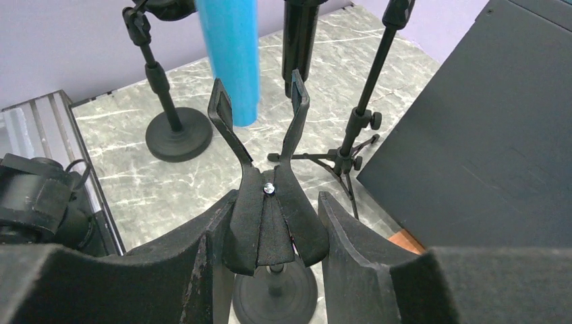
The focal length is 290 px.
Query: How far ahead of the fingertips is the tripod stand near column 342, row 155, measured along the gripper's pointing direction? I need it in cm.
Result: 19.3
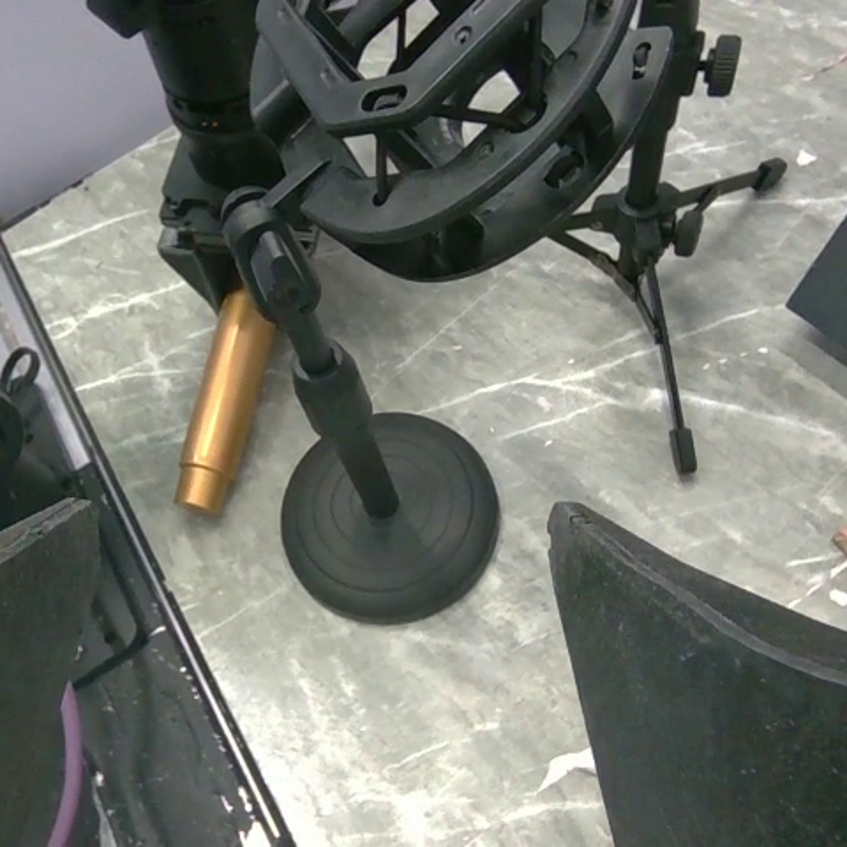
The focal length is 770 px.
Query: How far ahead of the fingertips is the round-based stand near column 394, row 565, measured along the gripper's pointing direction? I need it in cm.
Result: 10.1
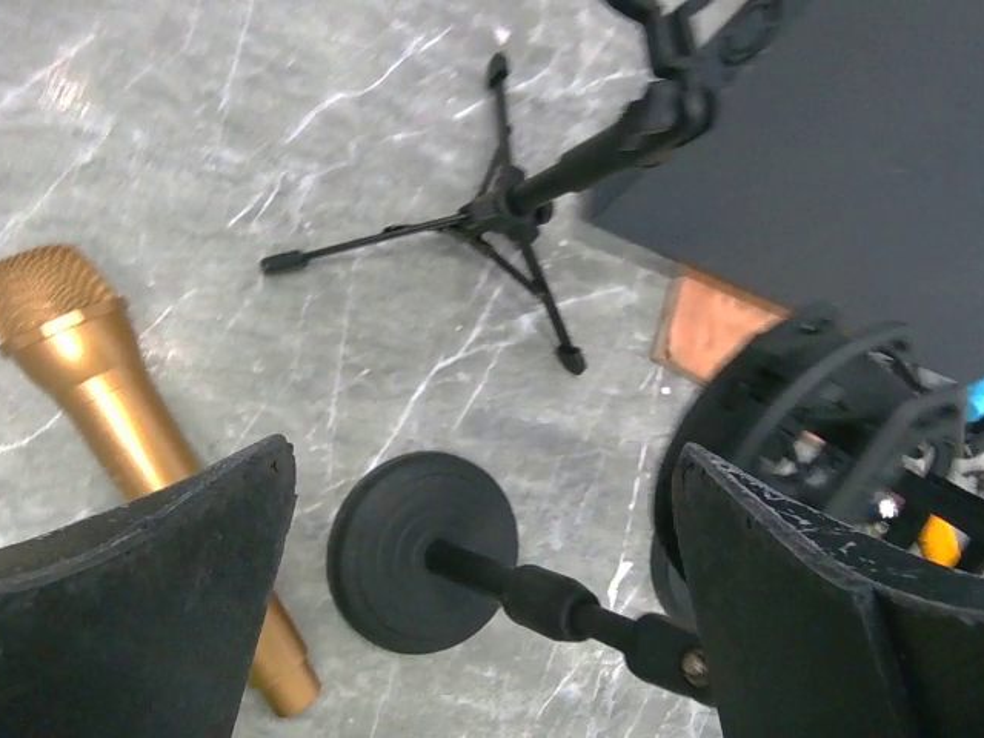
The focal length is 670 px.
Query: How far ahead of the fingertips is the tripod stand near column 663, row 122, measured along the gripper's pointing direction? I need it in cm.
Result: 12.2
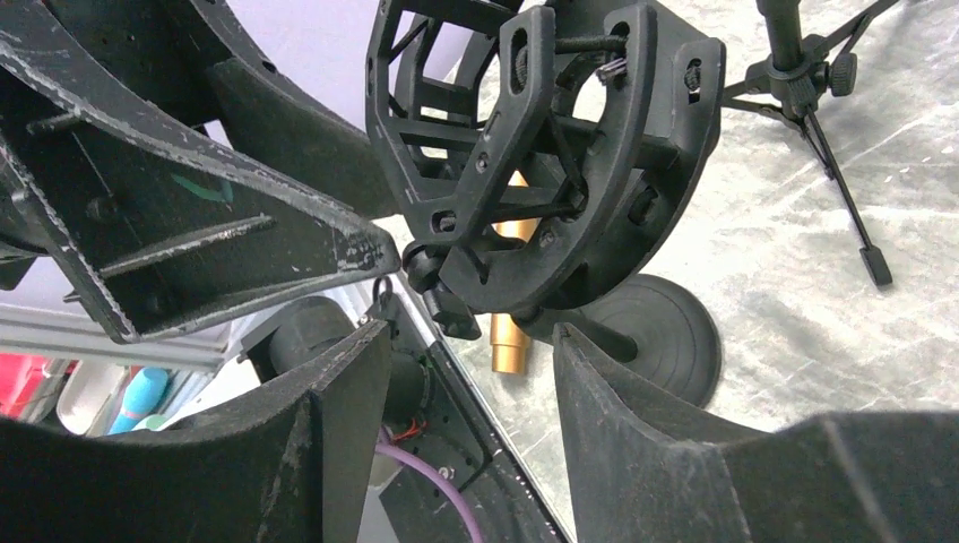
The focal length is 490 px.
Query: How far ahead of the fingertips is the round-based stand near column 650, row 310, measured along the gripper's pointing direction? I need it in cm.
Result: 10.9
